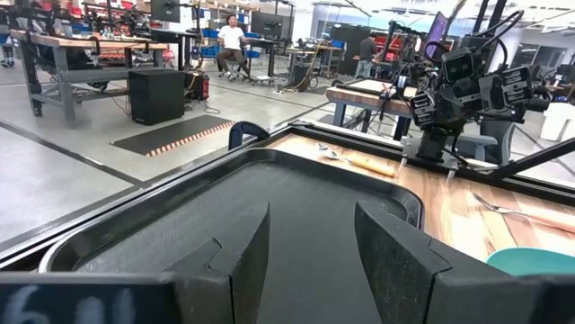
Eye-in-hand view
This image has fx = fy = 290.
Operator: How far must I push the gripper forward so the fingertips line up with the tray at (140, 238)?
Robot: 20.2 centimetres
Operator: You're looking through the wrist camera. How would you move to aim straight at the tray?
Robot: 19.1 centimetres to the left, 14.8 centimetres down
